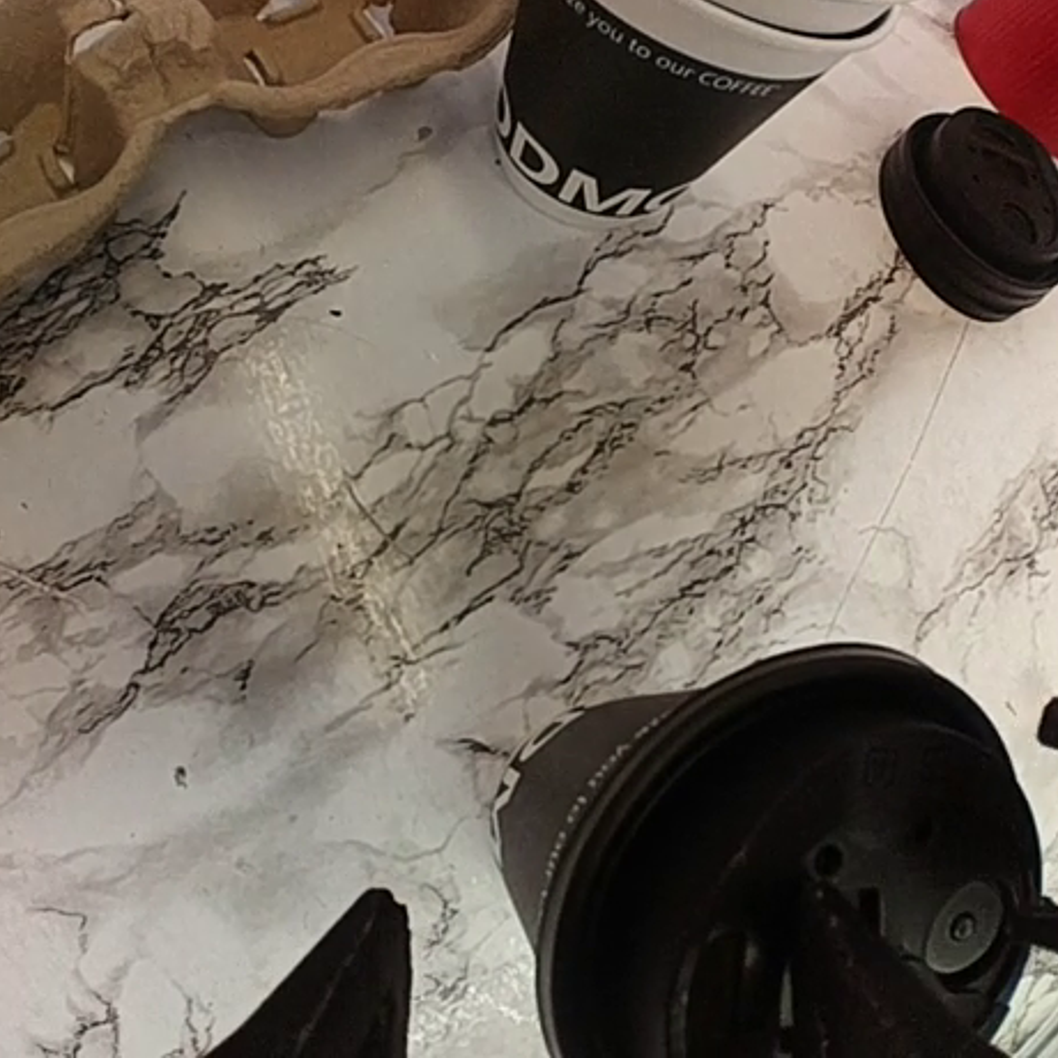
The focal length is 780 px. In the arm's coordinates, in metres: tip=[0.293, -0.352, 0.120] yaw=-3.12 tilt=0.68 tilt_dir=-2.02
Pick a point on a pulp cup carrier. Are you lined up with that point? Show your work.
Pulp cup carrier: at (118, 116)
Where the gripper would land if lowered straight down: (598, 925)
Offset right in the image ≈ -0.101 m
Offset up in the image ≈ 0.168 m
Image right, in the arm's axes = (cos(yaw), sin(yaw)) = (cos(-3.12), sin(-3.12)) = (-1.000, -0.022)
Image up, in the arm's axes = (-sin(yaw), cos(yaw)) = (0.022, -1.000)
Move = offset right × image right + offset up × image up = -0.101 × (-1.000, -0.022) + 0.168 × (0.022, -1.000) = (0.105, -0.166) m
New position = tip + move = (0.293, -0.352) + (0.105, -0.166) = (0.398, -0.518) m
Length of the move = √(0.105² + (-0.166)²) = 0.196 m
Lined up (within 0.02 m)? 0.196 ≥ 0.02, so no
